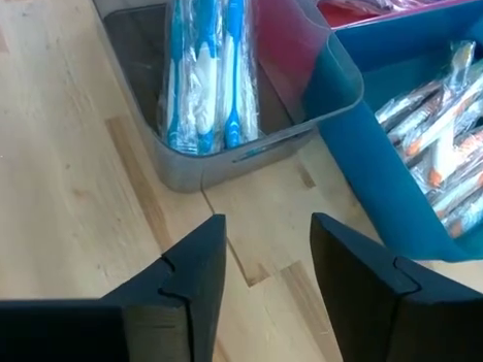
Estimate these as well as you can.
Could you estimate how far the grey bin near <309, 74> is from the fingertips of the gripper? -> 0.191 meters
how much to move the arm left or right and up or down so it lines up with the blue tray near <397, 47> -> 0.136 meters right, then 0.056 meters up
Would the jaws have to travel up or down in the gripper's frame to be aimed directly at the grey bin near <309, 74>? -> up
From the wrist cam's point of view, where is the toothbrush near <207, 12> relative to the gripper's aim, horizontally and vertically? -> 0.035 meters left, then 0.078 meters up
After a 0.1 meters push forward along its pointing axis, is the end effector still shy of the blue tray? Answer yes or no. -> yes
